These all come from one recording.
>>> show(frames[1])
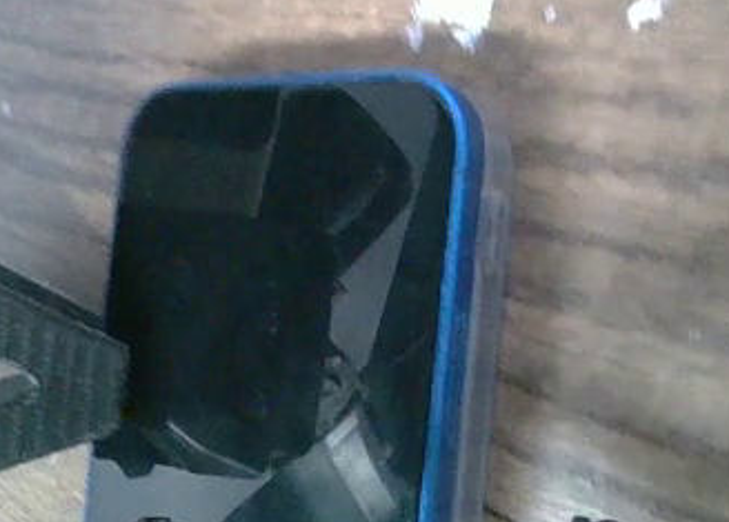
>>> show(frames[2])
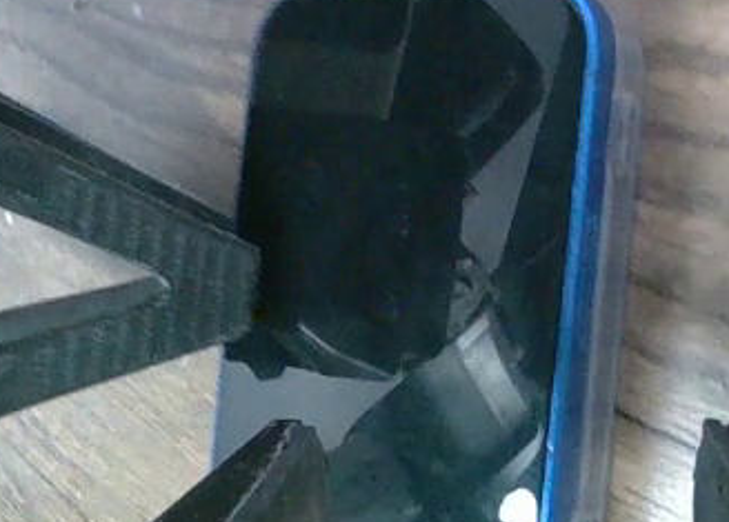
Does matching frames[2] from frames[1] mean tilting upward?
No.
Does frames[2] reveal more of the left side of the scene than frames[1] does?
Yes.
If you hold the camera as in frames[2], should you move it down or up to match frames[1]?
Up.
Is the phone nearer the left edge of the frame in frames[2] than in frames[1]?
No.
